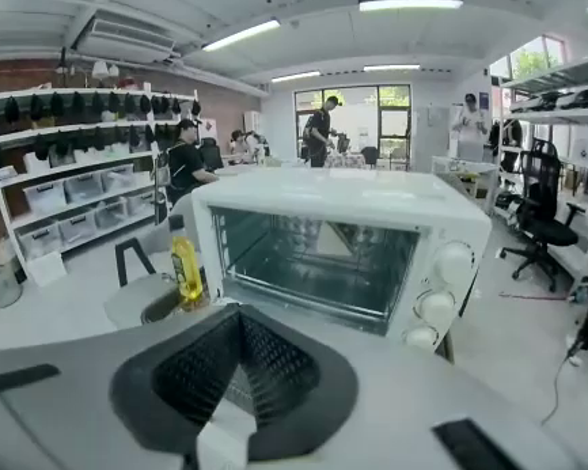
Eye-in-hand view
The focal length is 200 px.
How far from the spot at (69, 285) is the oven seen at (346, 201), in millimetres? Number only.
2299

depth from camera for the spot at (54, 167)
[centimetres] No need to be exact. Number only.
117

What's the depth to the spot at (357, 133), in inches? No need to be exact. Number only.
213

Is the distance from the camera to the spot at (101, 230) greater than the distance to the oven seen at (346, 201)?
Yes.

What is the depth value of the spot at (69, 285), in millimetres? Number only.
1166

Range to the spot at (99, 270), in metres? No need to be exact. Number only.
1.44

